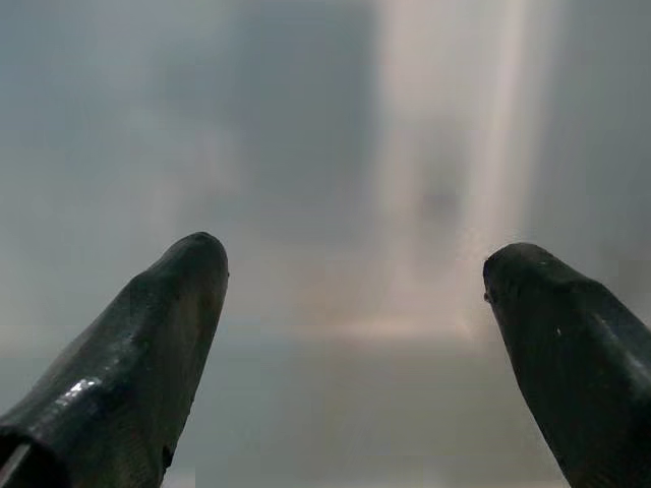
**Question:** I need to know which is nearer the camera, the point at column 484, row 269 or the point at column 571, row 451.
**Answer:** point at column 571, row 451

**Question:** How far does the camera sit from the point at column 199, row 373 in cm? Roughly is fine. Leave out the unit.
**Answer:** 8

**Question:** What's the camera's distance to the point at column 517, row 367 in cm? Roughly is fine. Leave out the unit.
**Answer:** 9

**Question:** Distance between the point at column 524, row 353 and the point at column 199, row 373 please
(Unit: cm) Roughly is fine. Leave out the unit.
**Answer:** 6

